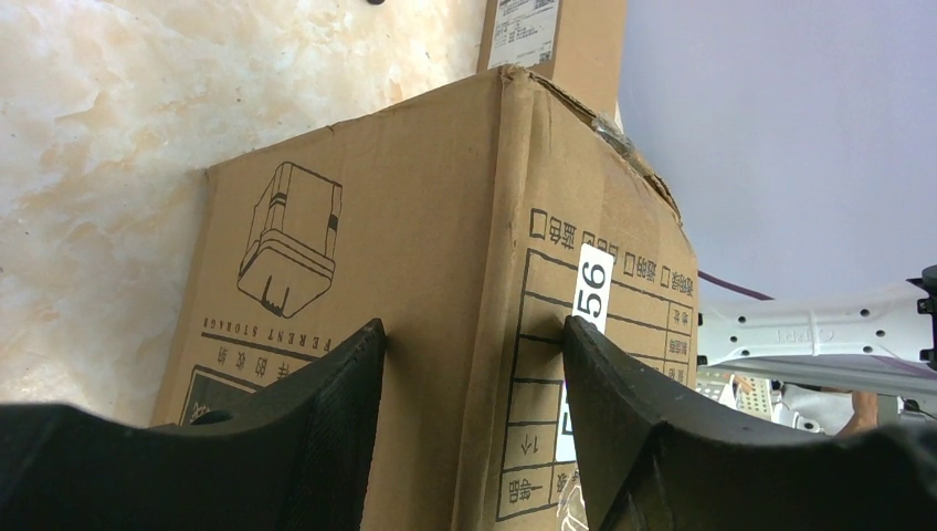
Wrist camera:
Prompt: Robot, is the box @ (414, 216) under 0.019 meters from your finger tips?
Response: no

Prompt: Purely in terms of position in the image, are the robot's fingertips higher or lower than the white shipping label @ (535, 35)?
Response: In the image, the robot's fingertips appear lower than the white shipping label @ (535, 35).

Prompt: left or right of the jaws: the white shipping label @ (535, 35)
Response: Hmm, right.

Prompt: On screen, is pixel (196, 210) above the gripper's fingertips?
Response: Yes.

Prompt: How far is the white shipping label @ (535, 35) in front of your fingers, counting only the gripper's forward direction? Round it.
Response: That'd be 0.36 meters.

